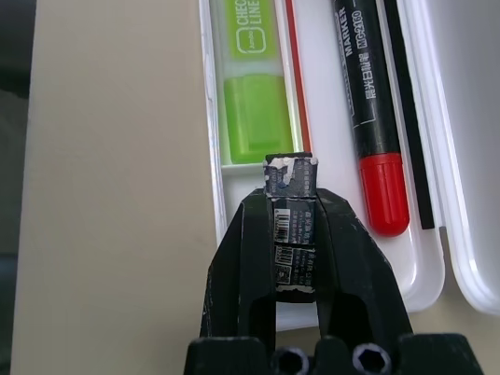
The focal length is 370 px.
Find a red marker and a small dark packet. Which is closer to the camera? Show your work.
Red marker: at (355, 8), depth: about 15.3 cm
Small dark packet: at (293, 213), depth: about 10.9 cm
Comparison: 10.9 < 15.3
Closer: small dark packet
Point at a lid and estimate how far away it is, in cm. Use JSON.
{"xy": [484, 20], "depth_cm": 12.0}
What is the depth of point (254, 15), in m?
0.15
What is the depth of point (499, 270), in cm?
11.8
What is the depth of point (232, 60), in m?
0.15
